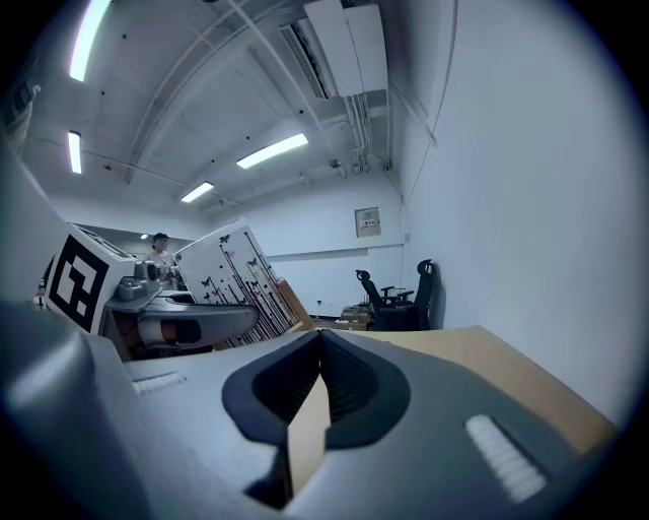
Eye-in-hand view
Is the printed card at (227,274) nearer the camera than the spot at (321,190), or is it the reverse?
the printed card at (227,274)
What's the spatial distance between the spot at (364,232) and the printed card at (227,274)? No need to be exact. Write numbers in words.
two hundred eighty-eight centimetres
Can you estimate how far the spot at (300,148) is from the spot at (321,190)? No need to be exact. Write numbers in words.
ninety-eight centimetres
